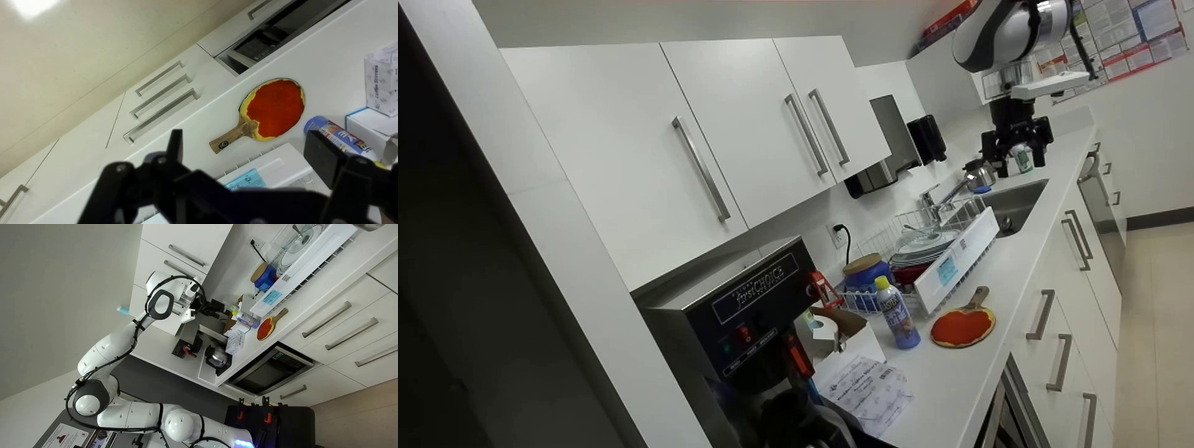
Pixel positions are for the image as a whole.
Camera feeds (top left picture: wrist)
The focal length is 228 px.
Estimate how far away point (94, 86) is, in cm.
138.7
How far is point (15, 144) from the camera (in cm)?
141.4
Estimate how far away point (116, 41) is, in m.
1.312
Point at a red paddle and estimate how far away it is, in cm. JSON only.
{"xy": [276, 105], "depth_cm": 53.9}
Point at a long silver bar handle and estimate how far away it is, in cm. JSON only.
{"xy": [158, 117], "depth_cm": 63.0}
